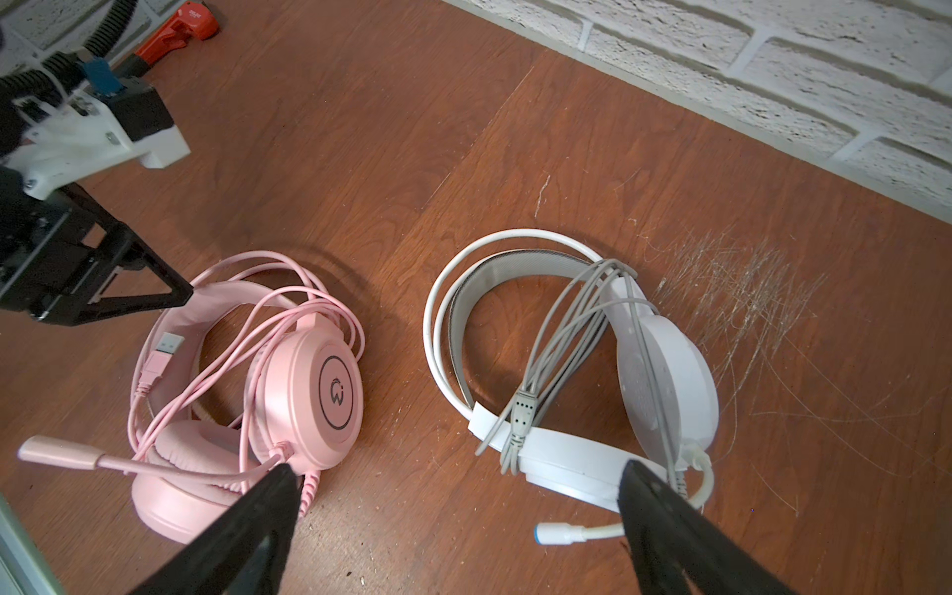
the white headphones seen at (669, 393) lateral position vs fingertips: Right by 133 millimeters
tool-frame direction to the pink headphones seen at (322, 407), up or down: Down
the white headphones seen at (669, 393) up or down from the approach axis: Down
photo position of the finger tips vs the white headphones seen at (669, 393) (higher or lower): Lower
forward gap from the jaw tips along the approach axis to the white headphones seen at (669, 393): 94 millimeters
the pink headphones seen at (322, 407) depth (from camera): 236 millimeters
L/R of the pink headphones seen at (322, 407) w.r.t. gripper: Left
